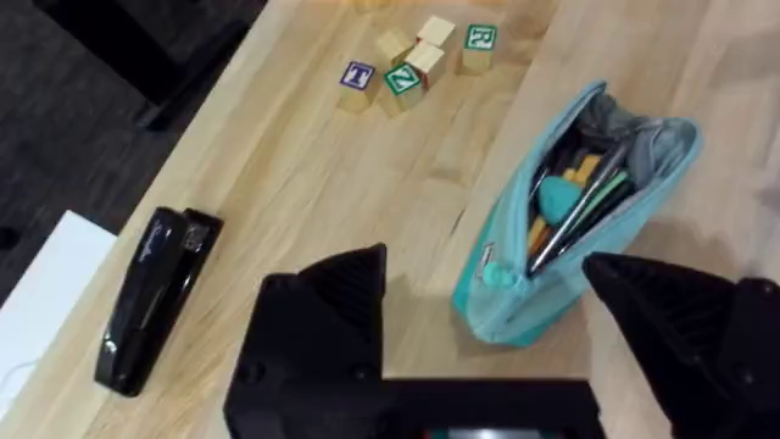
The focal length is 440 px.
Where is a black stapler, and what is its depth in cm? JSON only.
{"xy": [152, 296], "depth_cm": 40.5}
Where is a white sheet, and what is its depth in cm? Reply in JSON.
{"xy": [43, 287], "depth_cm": 77.2}
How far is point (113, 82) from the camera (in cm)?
168.9
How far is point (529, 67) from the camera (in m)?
0.455
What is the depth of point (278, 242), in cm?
44.2
